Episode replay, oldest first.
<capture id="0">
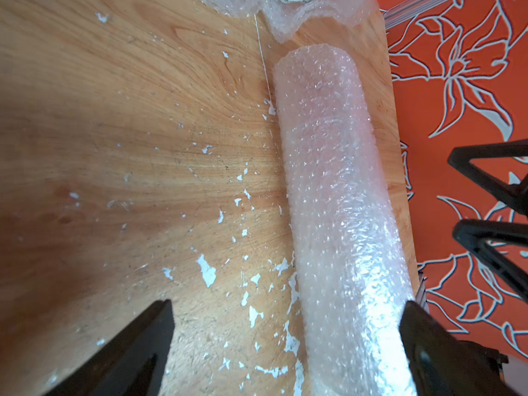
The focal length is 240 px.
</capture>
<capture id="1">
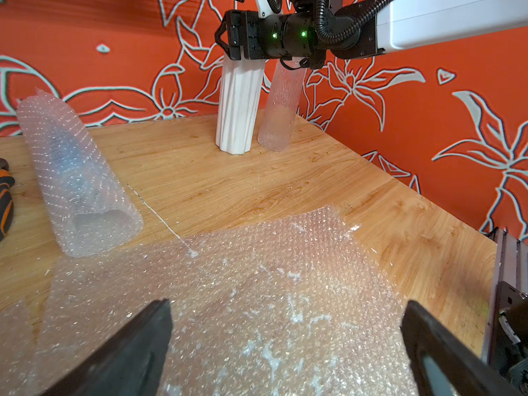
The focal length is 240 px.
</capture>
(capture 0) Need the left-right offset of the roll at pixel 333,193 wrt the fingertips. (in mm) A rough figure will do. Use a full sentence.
The off-center distance of the roll at pixel 333,193 from the gripper centerline is 38 mm right.
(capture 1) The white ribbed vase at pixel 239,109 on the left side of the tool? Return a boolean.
true
